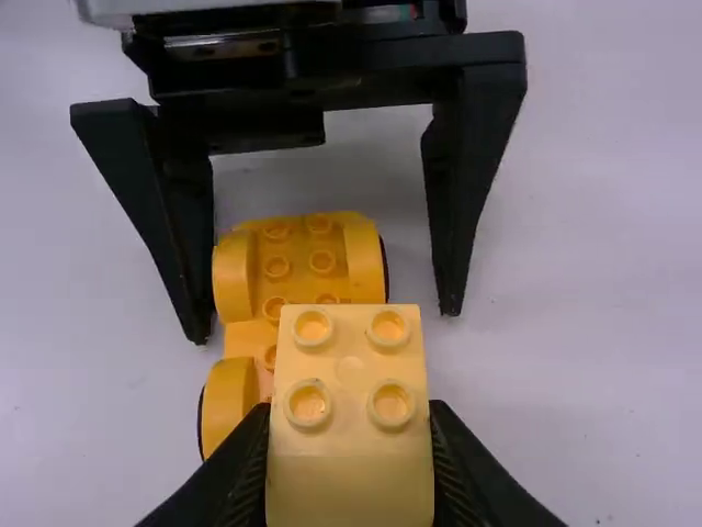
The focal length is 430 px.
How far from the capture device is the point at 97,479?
0.136 metres

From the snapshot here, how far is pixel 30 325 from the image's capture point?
0.537 feet

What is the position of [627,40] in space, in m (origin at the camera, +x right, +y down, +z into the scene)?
(0.161, -0.134, 0.249)

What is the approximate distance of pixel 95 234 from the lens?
0.607 feet

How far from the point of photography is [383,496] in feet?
0.262

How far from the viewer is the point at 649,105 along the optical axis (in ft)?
0.723

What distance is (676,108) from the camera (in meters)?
0.219

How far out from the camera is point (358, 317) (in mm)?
96

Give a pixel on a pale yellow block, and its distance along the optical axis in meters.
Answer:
[352,369], 0.089 meters

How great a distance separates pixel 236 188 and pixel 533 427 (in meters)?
0.154

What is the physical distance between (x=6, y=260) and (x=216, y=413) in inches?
5.28

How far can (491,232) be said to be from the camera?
0.596 feet

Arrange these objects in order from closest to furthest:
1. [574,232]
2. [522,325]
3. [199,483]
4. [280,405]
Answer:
[199,483] < [280,405] < [522,325] < [574,232]

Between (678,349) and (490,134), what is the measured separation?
0.352ft

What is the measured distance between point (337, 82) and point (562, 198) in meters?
0.119

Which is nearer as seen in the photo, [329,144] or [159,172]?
[159,172]

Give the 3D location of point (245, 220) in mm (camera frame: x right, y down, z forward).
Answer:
(-47, -21, 188)

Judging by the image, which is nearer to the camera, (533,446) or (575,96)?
(533,446)
